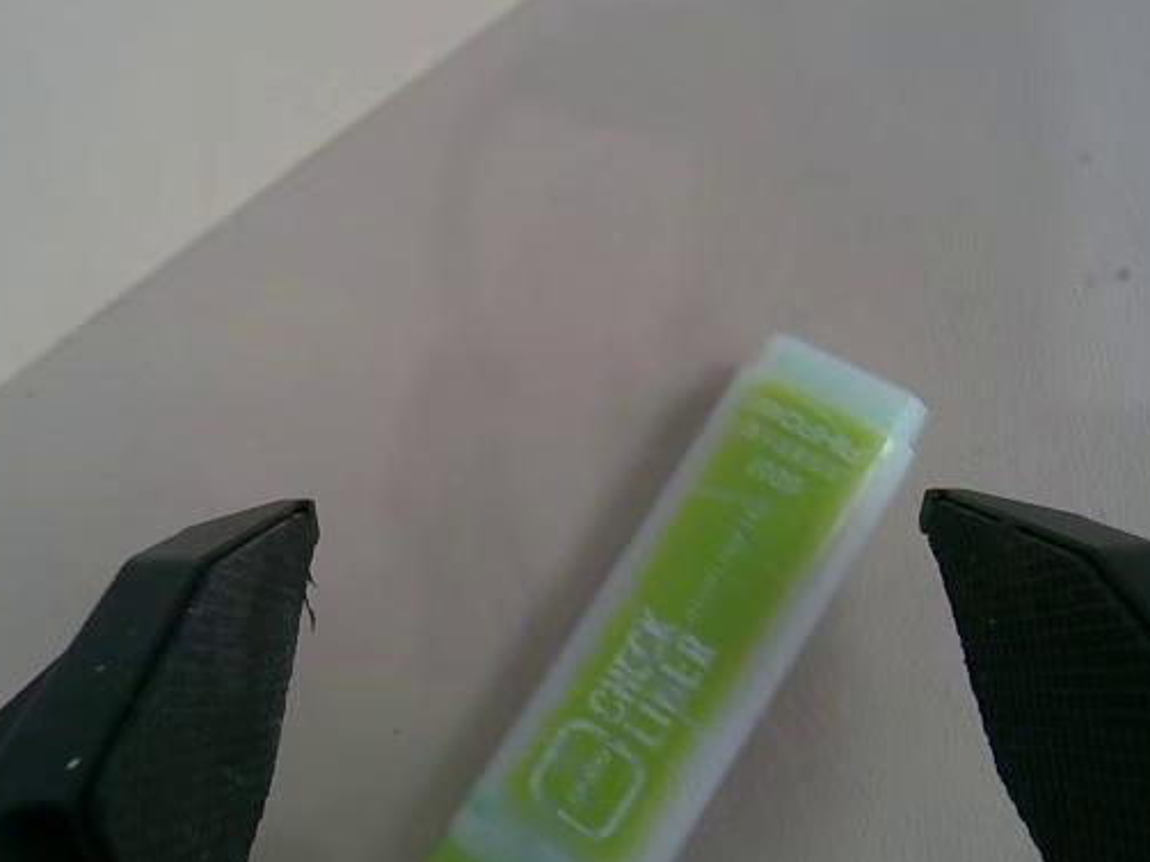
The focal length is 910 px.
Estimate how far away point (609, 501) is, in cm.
13.5
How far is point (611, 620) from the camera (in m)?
0.12
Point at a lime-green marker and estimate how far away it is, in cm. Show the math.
Location: (687, 723)
Endpoints: (554, 664), (726, 773)
Size in pixels = √((726 − 554)² + (773 − 664)²) = 204 px
Real size ≈ 2.5 cm
Distance from the camera = focal length × real size / size in pixels = 910 × 2.5 / 204 = 11.2 cm
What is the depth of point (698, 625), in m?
0.11
